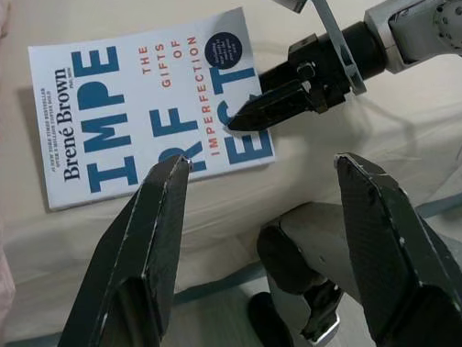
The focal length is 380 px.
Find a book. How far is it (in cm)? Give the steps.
Location: (149, 118)
Opposite edges: (39, 129), (260, 87)
Span in the image = √((260 - 39)² + (129 - 87)²) = 225 px
True span ≈ 18.5 cm
Distance from the camera = focal length × true span / span in the image = 380 × 18.5 / 225 = 31.2 cm
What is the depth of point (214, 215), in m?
0.310
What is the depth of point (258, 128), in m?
0.320
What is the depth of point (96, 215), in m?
0.286
